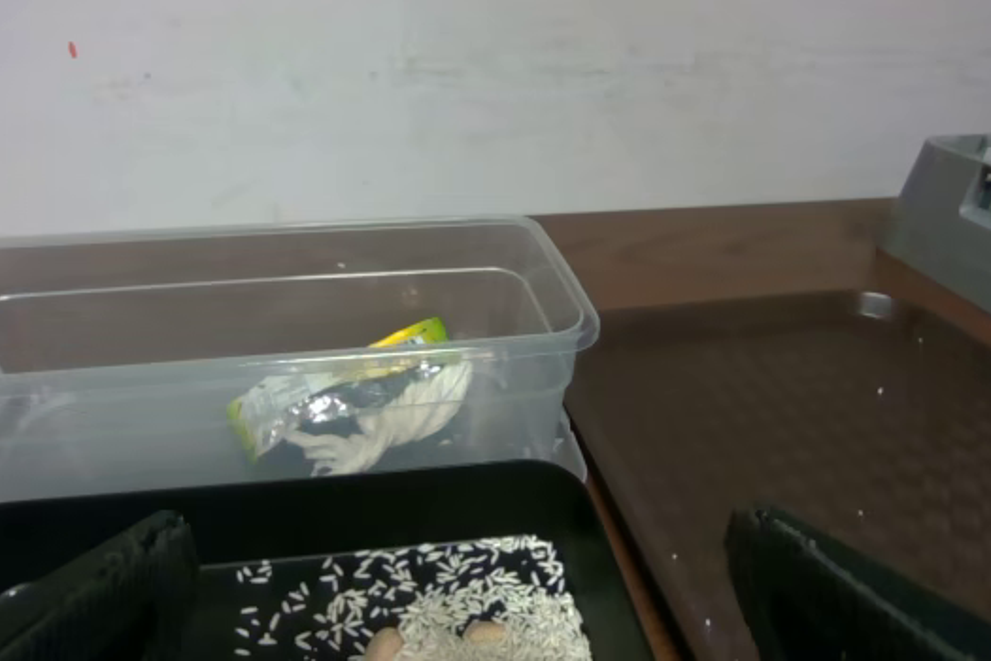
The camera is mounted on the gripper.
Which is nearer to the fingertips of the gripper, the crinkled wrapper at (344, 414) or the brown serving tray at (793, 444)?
crinkled wrapper

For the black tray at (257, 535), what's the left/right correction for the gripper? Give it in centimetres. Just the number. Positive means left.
8.6

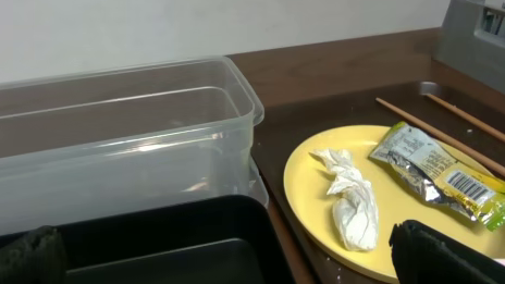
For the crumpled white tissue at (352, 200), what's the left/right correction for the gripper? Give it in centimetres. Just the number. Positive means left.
-10.3

